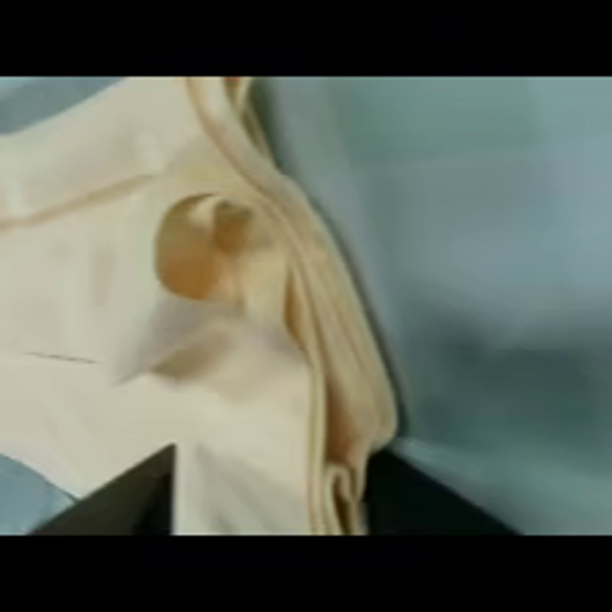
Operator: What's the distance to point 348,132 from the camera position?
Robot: About 5.5in
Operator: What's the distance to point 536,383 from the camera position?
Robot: About 5.7in
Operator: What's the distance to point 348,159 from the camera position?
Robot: About 5.7in
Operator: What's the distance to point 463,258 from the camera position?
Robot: About 5.5in
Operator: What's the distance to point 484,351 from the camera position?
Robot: About 6.0in
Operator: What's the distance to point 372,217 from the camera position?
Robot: About 5.9in
